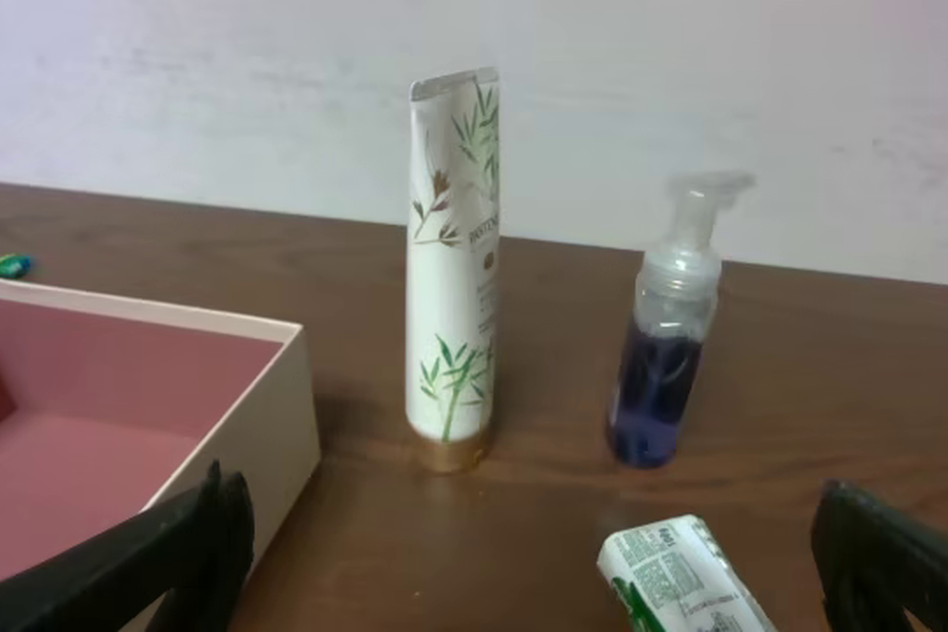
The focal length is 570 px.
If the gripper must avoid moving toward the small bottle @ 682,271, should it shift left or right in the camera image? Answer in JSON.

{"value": "left"}

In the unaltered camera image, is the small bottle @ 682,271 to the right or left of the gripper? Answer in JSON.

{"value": "right"}

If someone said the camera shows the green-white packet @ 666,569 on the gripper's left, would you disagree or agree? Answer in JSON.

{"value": "disagree"}

